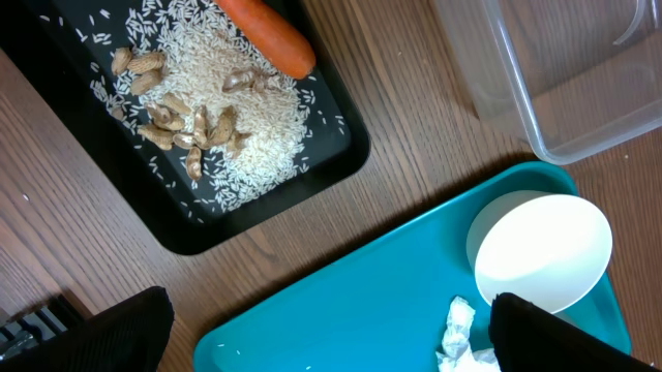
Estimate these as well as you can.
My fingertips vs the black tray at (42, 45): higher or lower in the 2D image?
In the 2D image, the fingertips appear lower than the black tray at (42, 45).
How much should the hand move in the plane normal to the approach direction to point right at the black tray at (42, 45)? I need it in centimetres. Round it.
Go 21 centimetres left and 6 centimetres up.
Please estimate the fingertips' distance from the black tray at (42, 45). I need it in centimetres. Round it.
Looks like 29 centimetres.
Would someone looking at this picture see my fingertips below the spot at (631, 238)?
Yes.
